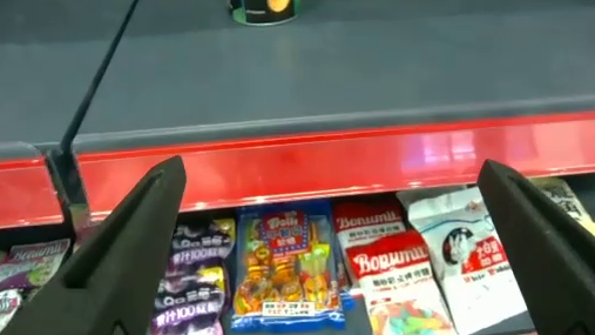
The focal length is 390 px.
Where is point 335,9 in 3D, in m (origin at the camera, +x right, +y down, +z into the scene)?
(0.034, -0.141, 0.351)

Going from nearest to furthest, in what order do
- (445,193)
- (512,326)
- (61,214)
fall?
(61,214), (512,326), (445,193)

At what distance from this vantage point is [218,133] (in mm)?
225

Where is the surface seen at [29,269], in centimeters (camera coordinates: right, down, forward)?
(-43.8, 16.8, 62.4)

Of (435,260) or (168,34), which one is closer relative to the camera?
(168,34)

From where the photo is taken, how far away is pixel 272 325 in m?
0.529

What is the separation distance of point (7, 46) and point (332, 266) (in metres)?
0.466

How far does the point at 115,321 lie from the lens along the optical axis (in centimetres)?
7.8

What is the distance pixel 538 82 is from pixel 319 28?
16.8 cm

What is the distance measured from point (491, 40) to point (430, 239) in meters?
0.365

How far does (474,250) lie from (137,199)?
589 millimetres

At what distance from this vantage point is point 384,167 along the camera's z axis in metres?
0.235

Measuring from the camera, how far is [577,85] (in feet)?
0.830

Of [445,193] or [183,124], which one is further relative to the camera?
[445,193]

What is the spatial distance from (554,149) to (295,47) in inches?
7.62

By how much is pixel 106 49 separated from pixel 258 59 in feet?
0.408

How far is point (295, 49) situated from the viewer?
0.298m

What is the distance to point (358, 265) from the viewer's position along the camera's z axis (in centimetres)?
57.6

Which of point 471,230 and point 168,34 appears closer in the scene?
point 168,34

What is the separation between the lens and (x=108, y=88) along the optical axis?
26.6cm

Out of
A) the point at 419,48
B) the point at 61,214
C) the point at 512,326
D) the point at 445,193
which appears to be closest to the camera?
the point at 61,214

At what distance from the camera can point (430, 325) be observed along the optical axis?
53.4 cm

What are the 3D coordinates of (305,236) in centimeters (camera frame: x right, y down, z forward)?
(1.3, 11.3, 61.6)
